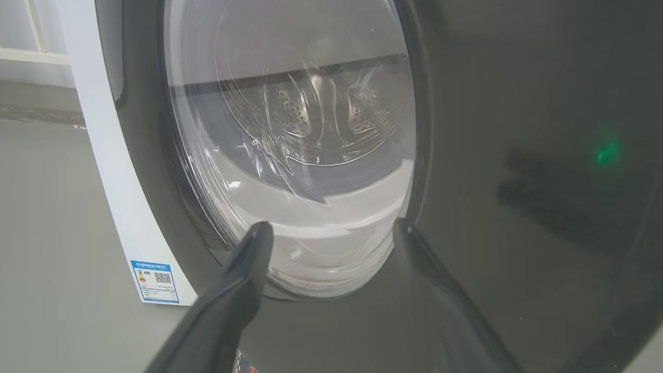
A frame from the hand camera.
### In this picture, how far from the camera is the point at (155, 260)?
I'd say 512 millimetres.

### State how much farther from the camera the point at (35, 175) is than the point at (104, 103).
I'd say 501 millimetres.

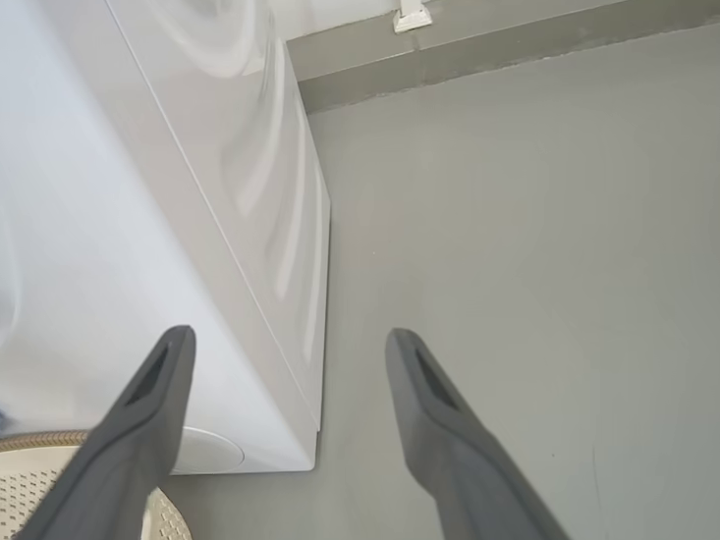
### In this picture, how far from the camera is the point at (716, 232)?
I'd say 565 millimetres.

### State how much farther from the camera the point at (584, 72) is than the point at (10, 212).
I'd say 631 millimetres.

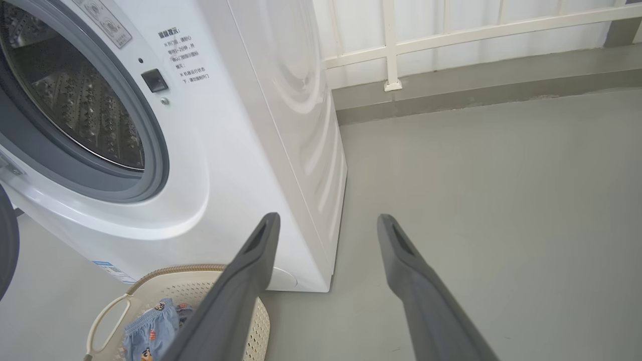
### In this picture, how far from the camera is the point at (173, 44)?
I'd say 210 millimetres.

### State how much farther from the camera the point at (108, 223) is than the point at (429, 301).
I'd say 388 millimetres.

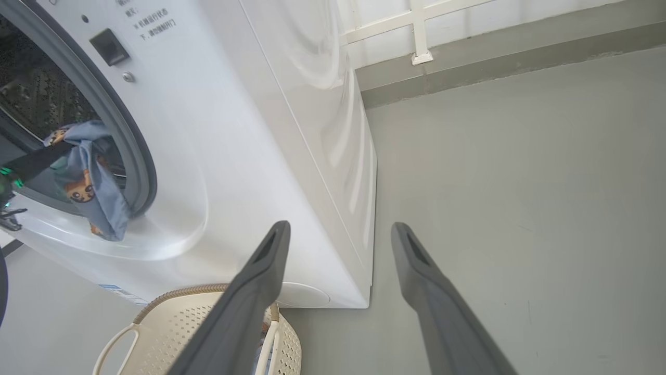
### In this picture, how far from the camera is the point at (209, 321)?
I'd say 63 millimetres.

